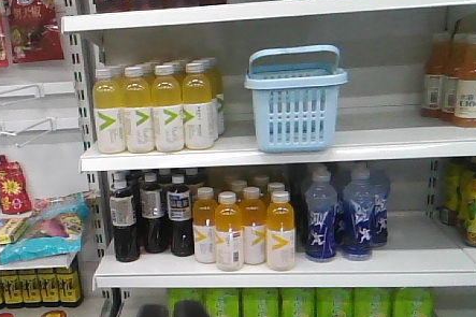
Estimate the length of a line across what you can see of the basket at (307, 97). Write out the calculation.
Physical span: about 16.3 cm
Edges: (253, 103), (338, 95)
Span in pixels = sqrt((338 - 253)^2 + (103 - 95)^2) = 85 px
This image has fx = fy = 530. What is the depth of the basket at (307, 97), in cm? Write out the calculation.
Depth = focal length * physical span / span in pixels = 530 * 16.3 / 85 = 101.6 cm
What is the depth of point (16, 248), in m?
1.274
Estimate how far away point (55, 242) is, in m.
1.264
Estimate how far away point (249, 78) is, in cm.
106.4
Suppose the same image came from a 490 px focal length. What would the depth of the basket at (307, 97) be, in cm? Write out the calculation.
Depth = focal length * physical span / span in pixels = 490 * 16.3 / 85 = 94.0 cm
